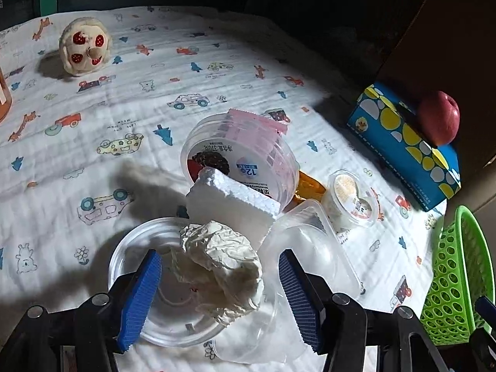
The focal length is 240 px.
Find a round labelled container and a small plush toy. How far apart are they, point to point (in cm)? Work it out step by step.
Round labelled container: at (238, 155), depth ≈ 15.4 cm
Small plush toy: at (86, 46), depth ≈ 23.0 cm
Gap in the image plane ≈ 25.1 cm
Depth gap = 23.0 - 15.4 = 7.6 cm
Total distance = √(gap in the image plane² + depth gap²) = √(25.1² + 7.6²) = 26.2 cm
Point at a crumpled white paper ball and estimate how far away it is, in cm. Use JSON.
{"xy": [223, 271], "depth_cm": 12.1}
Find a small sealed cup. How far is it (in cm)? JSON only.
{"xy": [350, 198], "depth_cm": 21.9}
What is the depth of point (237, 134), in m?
0.15
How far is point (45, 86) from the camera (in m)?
0.25
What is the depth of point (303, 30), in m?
0.56
